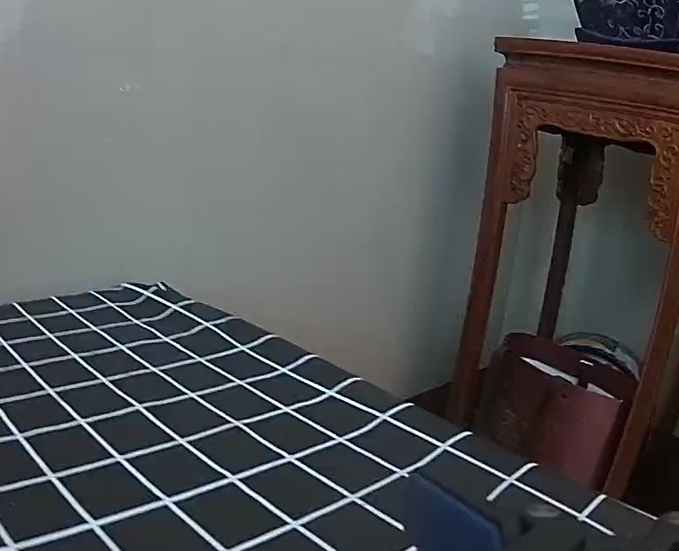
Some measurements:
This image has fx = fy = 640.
Input: What depth does the camera see the spot at pixel (69, 267) at?
[a] 599 mm
[b] 1024 mm
Output: a
Input: From this vantage point, how far off is the spot at pixel (291, 287)?
[a] 443 mm
[b] 840 mm
Output: b
Input: The spot at pixel (214, 253) and the spot at pixel (24, 409): which of them is farther from the lens?
[a] the spot at pixel (24, 409)
[b] the spot at pixel (214, 253)
Output: b
Input: Tell me which of the spot at pixel (633, 134) and the spot at pixel (312, 335) is more distant from the lens.
[a] the spot at pixel (633, 134)
[b] the spot at pixel (312, 335)
Output: b
